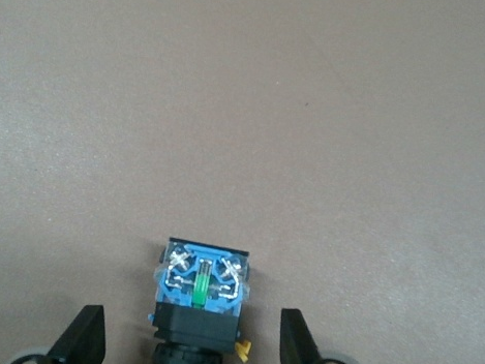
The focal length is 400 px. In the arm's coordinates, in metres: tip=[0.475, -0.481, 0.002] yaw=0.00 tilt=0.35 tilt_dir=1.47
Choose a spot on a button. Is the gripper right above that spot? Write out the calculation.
Button: pixel (199, 314)
Where the gripper would land: (192, 341)
Error right in the image ≈ 0.003 m
Error up in the image ≈ 0.011 m
Image right, in the arm's axes = (cos(yaw), sin(yaw)) = (cos(0.00), sin(0.00)) = (1.000, 0.000)
Image up, in the arm's axes = (-sin(yaw), cos(yaw)) = (0.000, 1.000)
Move = error right × image right + error up × image up = 0.003 × (1.000, 0.000) + 0.011 × (0.000, 1.000) = (0.003, 0.011) m
Target = tip + move = (0.475, -0.481) + (0.003, 0.011) = (0.478, -0.470) m
Distance to move = √(0.003² + 0.011²) = 0.011 m
Lined up (within 0.02 m)? 0.011 < 0.02, so yes
